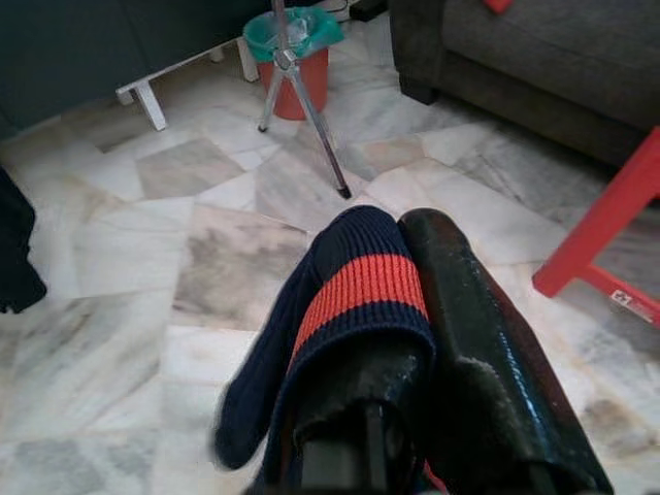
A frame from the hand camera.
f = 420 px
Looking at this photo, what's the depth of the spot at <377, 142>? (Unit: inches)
47.9 in

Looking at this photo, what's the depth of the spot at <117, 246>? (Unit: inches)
40.2 in

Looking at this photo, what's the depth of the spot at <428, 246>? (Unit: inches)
2.9 in

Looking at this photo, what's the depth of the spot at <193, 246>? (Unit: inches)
39.6 in

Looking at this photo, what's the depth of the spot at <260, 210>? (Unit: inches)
42.1 in

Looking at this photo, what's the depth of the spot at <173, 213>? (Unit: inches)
42.5 in

